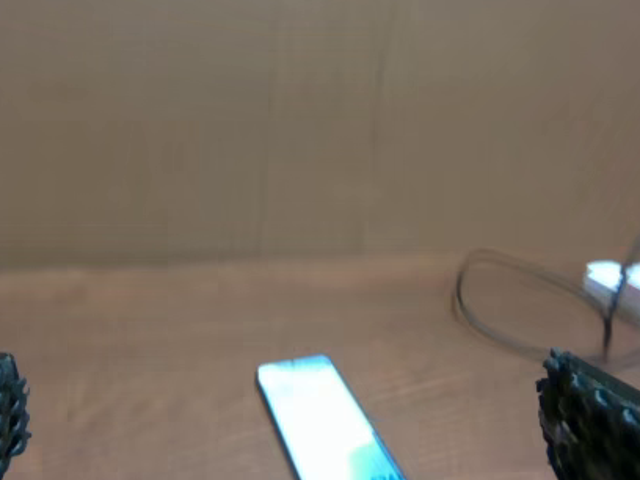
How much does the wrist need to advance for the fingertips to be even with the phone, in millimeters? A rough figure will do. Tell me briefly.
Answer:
199 mm in the pointing direction.
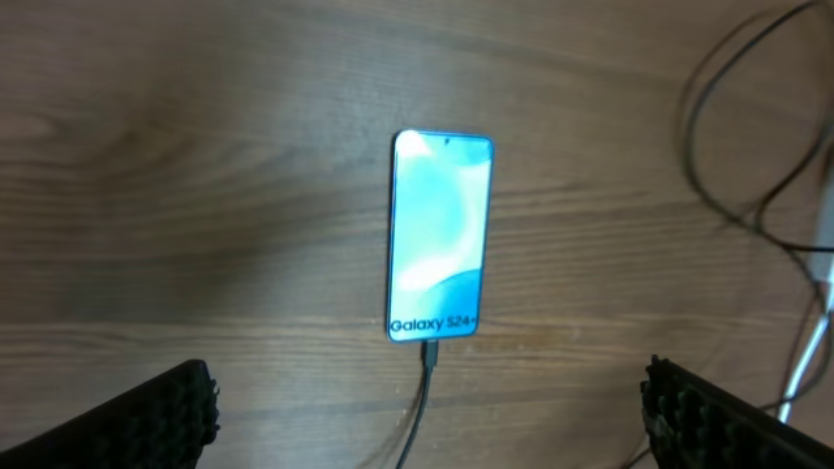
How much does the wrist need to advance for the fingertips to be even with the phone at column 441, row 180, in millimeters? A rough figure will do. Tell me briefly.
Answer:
220 mm in the pointing direction.
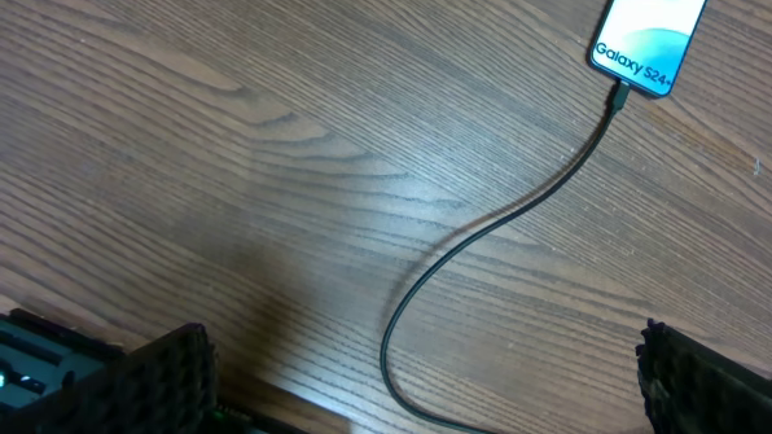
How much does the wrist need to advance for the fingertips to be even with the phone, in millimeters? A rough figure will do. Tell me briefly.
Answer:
299 mm in the pointing direction.
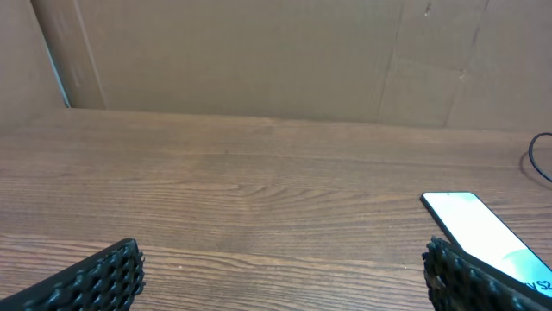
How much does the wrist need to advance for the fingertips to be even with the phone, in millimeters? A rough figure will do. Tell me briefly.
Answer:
187 mm in the pointing direction.
